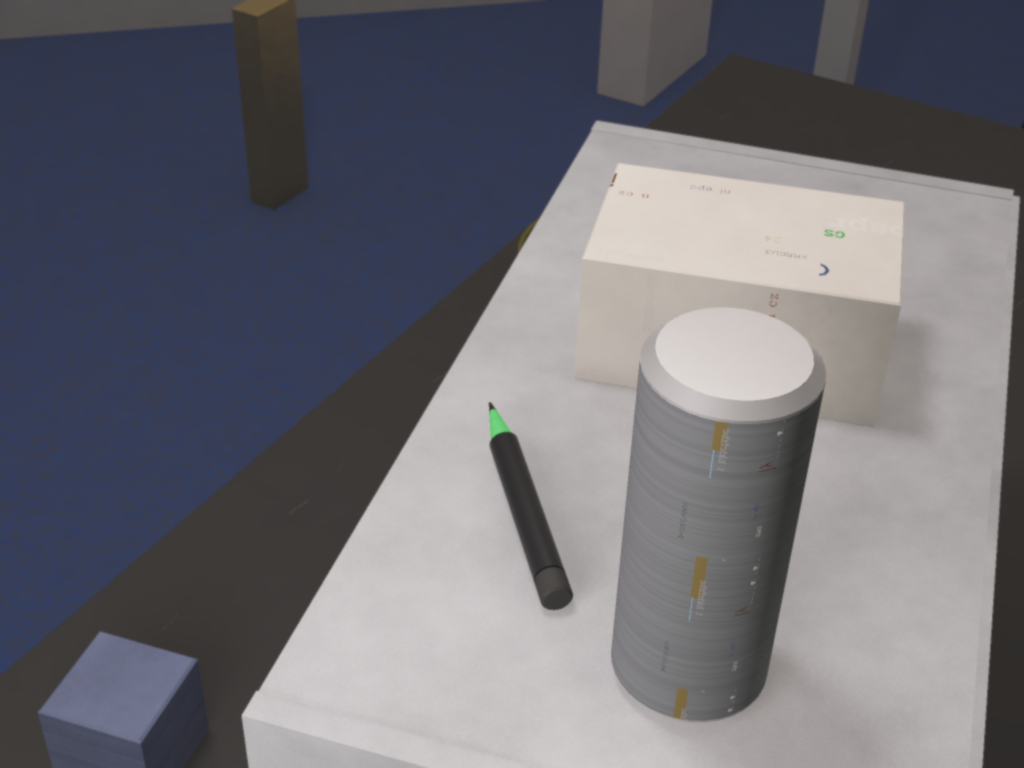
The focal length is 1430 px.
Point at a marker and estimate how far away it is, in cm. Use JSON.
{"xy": [528, 516], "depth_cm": 53.0}
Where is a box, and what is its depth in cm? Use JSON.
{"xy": [746, 263], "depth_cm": 57.8}
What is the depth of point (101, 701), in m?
0.682
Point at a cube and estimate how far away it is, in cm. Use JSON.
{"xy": [125, 708], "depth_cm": 67.9}
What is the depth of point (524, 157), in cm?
321.4
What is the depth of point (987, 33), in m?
3.830
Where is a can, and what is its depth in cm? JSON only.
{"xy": [712, 508], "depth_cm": 40.8}
